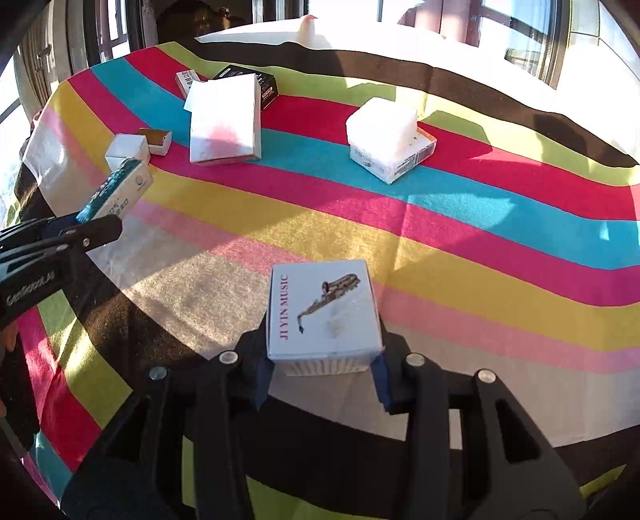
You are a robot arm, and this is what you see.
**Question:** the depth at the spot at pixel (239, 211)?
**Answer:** About 18.1 centimeters.

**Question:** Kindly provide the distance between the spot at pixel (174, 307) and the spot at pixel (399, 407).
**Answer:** About 13.1 centimeters.

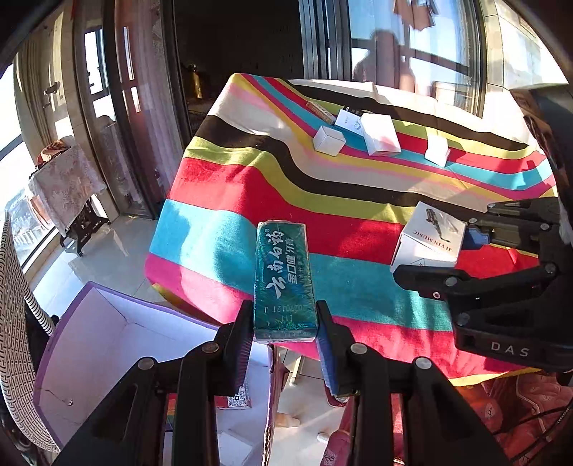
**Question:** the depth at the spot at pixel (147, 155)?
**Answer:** About 109.2 centimeters.

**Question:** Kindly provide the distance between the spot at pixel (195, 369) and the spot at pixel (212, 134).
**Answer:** About 29.4 centimeters.

